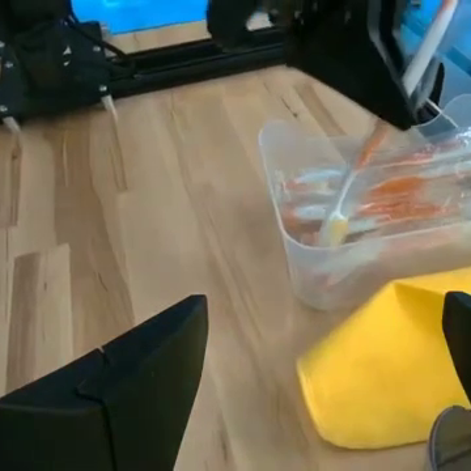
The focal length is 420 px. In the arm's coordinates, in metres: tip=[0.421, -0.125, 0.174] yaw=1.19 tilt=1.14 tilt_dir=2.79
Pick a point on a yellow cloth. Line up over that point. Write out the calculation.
Yellow cloth: at (380, 381)
Where the gripper would land: below the image
Error right in the image ≈ 0.033 m
Error up in the image ≈ 0.055 m
Image right, in the arm's axes = (cos(yaw), sin(yaw)) = (cos(1.19), sin(1.19)) = (0.372, 0.928)
Image up, in the arm's axes = (-sin(yaw), cos(yaw)) = (-0.928, 0.372)
Move = error right × image right + error up × image up = 0.033 × (0.372, 0.928) + 0.055 × (-0.928, 0.372) = (-0.039, 0.051) m
Goal = tip + move = (0.421, -0.125) + (-0.039, 0.051) = (0.382, -0.074) m
Length of the move = √((-0.039)² + 0.051²) = 0.064 m
Lined up already (within 0.02 m)? 0.064 ≥ 0.02, so no
